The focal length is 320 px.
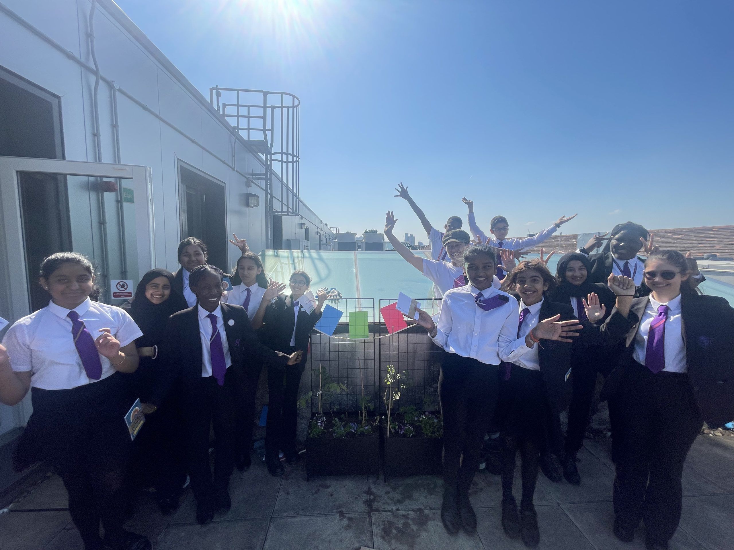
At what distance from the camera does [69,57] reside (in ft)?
9.28

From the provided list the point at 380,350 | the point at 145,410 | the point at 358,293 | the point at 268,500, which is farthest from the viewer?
the point at 358,293

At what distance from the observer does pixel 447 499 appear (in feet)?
8.14

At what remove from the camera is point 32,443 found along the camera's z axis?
6.28ft

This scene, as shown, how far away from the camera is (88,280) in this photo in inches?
77.9

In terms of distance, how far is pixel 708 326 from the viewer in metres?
2.08

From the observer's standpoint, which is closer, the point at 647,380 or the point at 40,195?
the point at 647,380

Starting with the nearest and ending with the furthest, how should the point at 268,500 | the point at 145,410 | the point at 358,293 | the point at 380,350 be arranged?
the point at 145,410 < the point at 268,500 < the point at 380,350 < the point at 358,293

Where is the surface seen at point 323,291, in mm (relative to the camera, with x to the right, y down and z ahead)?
(-402, 149, 2975)

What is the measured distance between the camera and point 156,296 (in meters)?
2.55

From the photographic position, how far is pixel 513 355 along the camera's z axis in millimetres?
2291

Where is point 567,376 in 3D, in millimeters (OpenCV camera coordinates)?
(1461, 739, 2359)

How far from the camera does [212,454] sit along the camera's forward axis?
3.19m

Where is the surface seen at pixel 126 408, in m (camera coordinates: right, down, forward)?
(-1.59, 0.88, 2.15)

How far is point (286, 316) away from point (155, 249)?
1779mm

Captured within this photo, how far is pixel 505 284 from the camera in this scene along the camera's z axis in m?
2.63

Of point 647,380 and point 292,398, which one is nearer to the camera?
point 647,380

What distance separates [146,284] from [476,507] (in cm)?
321

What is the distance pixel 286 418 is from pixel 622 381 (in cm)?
281

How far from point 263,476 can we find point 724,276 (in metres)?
8.92

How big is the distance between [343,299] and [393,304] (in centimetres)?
59

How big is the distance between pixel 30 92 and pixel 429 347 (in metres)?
4.09
